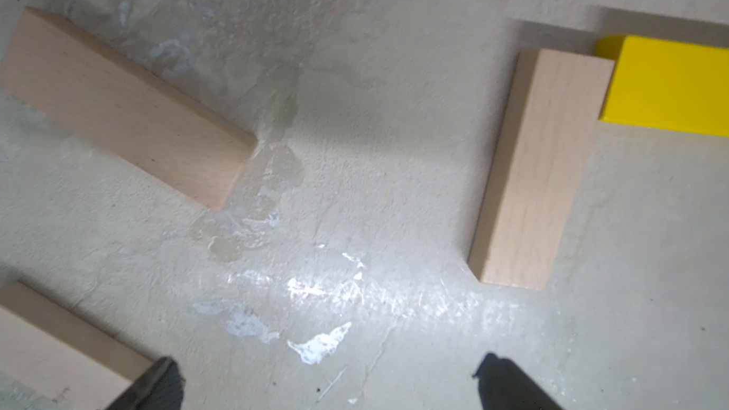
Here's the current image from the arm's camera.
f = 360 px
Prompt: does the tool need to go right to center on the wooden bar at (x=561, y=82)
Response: Yep

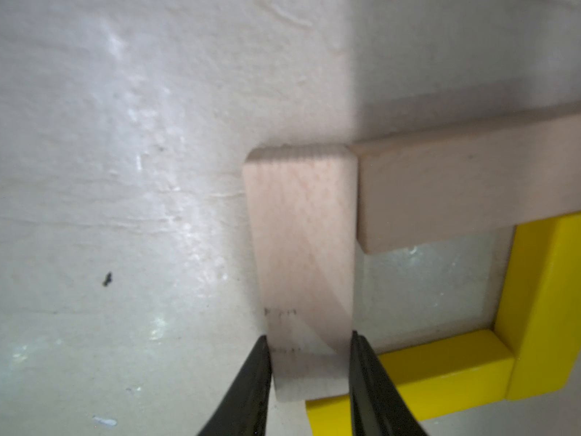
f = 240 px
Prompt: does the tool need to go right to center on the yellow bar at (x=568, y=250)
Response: Yep

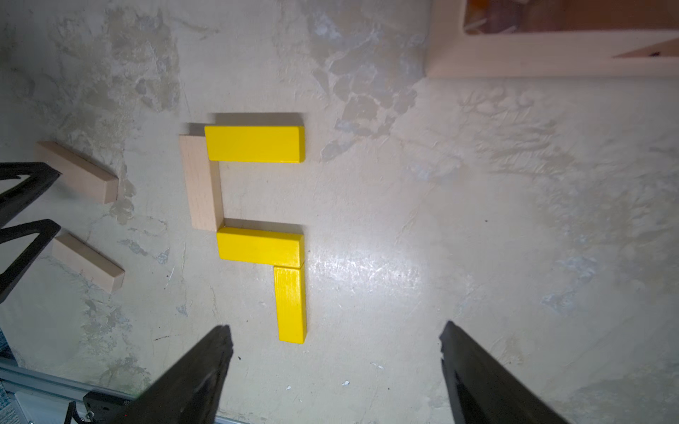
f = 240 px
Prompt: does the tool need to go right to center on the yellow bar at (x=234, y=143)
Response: Nope

